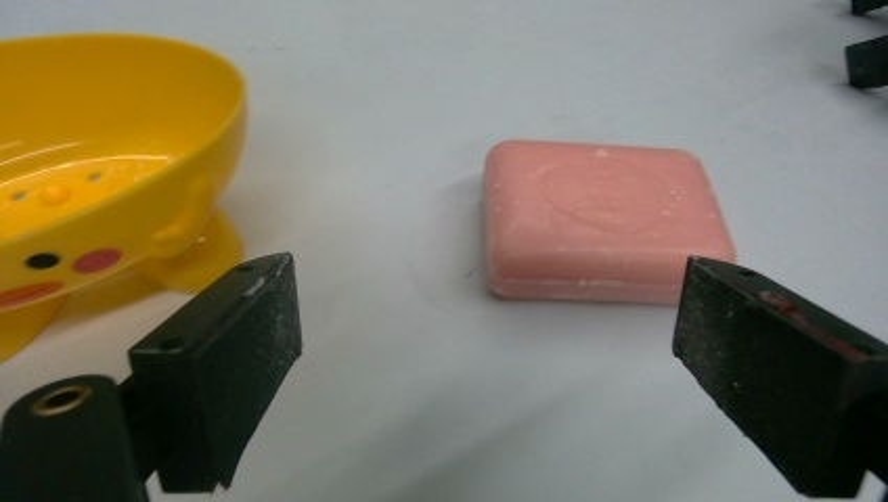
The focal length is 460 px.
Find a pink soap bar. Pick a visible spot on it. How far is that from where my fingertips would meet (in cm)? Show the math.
Where the fingertips would meet: pixel (482, 281), depth ~ 11.4 cm
Pink soap bar: pixel (602, 212), depth ~ 14.1 cm
Forward = object depth - fingertip depth = 14.1 - 11.4 = 2.7 cm
Right of the fingertips ~ 3.9 cm
Down from the fingertips ~ -2.0 cm
Distance = sqrt(forward**2 + right**2 + down**2) = sqrt(2.7**2 + 3.9**2 + (-2.0)**2) = 5.1 cm
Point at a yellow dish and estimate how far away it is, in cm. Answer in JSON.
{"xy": [124, 103], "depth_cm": 13.8}
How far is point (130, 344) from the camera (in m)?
0.139
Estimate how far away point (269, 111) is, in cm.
19.8
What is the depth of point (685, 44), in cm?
24.6
